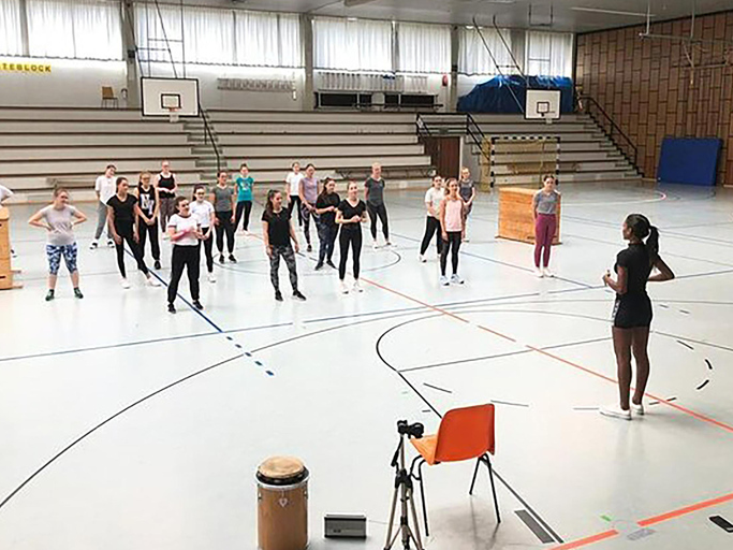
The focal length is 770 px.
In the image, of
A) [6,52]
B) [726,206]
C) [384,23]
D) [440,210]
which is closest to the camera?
[440,210]

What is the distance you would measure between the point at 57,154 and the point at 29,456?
21325mm

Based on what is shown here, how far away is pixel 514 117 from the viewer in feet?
110

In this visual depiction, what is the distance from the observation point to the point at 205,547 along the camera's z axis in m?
4.34

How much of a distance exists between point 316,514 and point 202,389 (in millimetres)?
2533

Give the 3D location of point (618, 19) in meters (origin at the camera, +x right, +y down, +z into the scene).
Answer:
(10.21, -10.32, 31.16)

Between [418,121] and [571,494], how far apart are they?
27.1 meters

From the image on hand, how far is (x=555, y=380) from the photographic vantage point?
23.8 ft

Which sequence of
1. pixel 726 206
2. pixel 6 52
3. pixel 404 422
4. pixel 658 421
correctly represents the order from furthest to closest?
1. pixel 6 52
2. pixel 726 206
3. pixel 658 421
4. pixel 404 422

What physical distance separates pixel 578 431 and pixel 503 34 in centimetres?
3078

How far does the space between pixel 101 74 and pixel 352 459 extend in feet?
84.1

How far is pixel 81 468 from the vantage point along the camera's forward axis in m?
5.33

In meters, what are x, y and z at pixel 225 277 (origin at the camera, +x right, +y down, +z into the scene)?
(-2.25, 0.04, 12.25)

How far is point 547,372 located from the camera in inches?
295

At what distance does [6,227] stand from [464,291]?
6.81 meters

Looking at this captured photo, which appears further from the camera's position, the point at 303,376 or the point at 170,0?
the point at 170,0

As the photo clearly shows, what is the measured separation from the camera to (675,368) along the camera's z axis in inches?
300

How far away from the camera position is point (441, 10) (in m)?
29.1

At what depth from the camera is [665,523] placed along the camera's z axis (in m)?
4.64

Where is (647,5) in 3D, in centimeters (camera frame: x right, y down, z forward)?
(1002, -958, 2742)

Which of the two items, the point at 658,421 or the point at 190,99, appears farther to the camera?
the point at 190,99

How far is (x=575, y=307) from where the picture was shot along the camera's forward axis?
10174 millimetres
